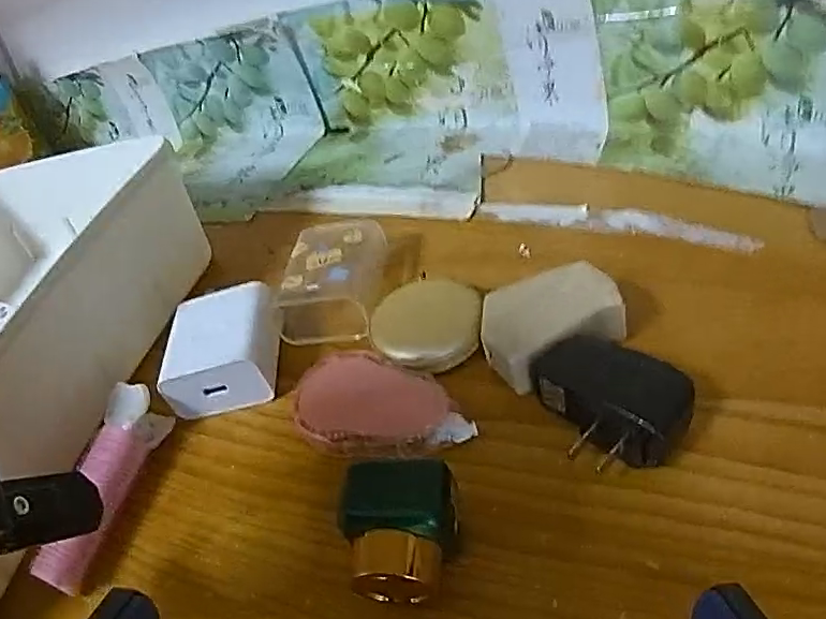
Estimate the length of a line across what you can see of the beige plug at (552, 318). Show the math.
Physical span ≈ 6.3 cm
Edges: (485, 356), (616, 283)
Apparent span = √((616 − 485)² + (356 − 283)²) = 150 px
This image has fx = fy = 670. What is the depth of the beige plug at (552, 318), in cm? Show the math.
Depth = focal length × physical span ÷ apparent span = 670 × 6.3 ÷ 150 = 28.1 cm
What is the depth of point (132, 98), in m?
0.51
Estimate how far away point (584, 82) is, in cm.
36.0
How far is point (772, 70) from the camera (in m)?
0.30
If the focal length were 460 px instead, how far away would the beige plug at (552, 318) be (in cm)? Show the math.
Depth = focal length × physical span ÷ apparent span = 460 × 6.3 ÷ 150 = 19.3 cm
